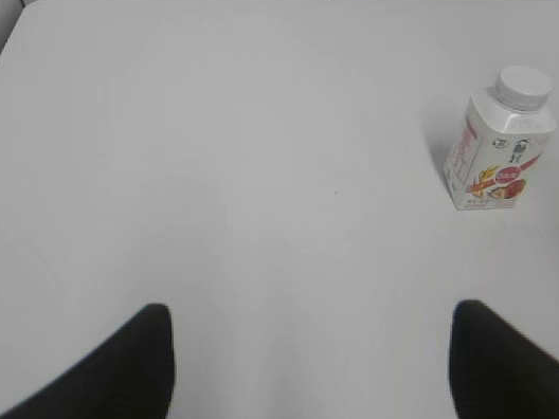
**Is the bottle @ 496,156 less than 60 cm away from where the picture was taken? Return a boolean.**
true

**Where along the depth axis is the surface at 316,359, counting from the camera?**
The surface at 316,359 sits about 36.5 cm away.

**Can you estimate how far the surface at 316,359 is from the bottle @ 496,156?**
Close to 20.8 cm.

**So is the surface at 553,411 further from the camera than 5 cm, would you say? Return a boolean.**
true

